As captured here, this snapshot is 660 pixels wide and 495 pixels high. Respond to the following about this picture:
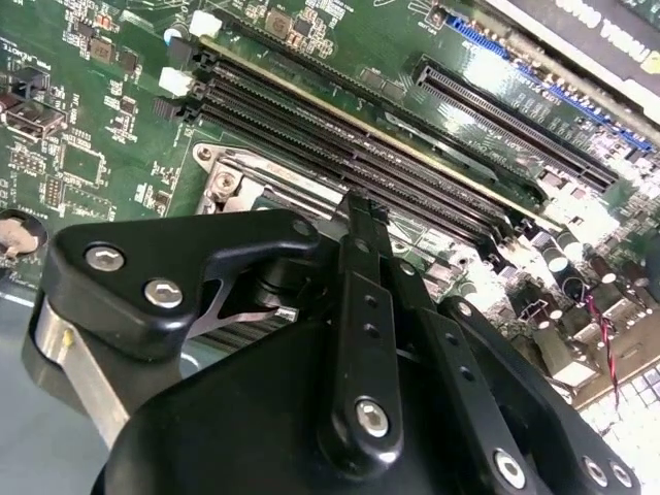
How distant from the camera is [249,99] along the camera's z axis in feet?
0.484

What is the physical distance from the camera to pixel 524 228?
164 mm

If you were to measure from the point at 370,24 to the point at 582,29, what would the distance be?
7.8cm

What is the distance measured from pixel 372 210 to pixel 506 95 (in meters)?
0.064

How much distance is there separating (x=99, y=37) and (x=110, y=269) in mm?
112

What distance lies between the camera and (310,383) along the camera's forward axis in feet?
0.240

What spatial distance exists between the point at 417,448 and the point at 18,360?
0.202m

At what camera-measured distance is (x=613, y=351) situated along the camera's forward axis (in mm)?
195

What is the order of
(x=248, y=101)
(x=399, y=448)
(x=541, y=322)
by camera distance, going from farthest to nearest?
(x=541, y=322) > (x=248, y=101) > (x=399, y=448)

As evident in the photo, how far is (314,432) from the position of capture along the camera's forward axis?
0.064 metres

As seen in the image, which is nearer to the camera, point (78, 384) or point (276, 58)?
point (78, 384)

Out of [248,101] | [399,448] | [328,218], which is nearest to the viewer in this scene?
[399,448]

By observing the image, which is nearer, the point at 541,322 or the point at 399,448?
the point at 399,448

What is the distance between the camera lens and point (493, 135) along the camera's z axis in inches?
6.16

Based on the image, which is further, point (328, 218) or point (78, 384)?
point (328, 218)

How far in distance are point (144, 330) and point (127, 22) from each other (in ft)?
0.399

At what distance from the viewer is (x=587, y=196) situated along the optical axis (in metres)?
0.171

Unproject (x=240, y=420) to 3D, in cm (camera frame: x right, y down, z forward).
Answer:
(-1.3, 2.6, 6.1)

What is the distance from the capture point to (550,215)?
0.152m

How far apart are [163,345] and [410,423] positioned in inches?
1.81

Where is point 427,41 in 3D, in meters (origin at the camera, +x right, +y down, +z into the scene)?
(0.034, -0.069, 0.139)

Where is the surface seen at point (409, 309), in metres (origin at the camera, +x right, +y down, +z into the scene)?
(0.020, 0.016, 0.101)

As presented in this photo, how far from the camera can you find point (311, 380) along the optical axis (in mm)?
74
